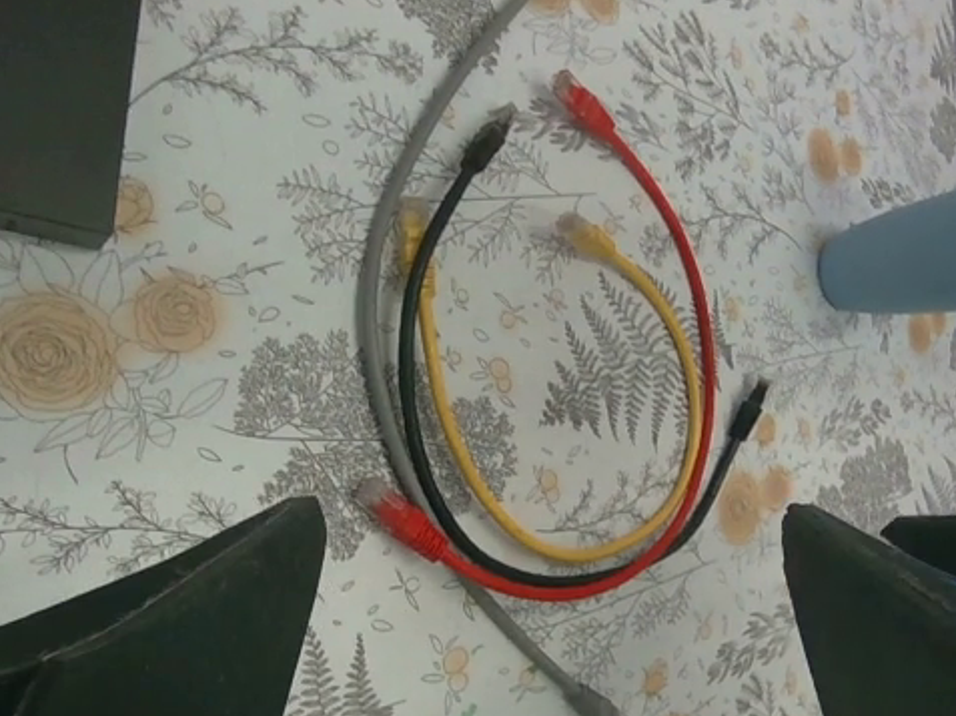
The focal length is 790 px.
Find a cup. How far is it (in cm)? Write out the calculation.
Position in the image: (914, 259)
Endpoints: (909, 204), (921, 314)
Size in the image = √((921 - 909)² + (314 - 204)²) = 111 px
Physical size ≈ 7.0 cm
Distance from the camera = focal length · physical size / size in the image = 790 · 7.0 / 111 = 49.8 cm
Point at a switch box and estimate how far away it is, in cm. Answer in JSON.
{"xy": [31, 77], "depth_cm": 22.9}
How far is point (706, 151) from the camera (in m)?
0.471
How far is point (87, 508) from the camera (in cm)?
25.6
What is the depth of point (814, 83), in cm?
55.5
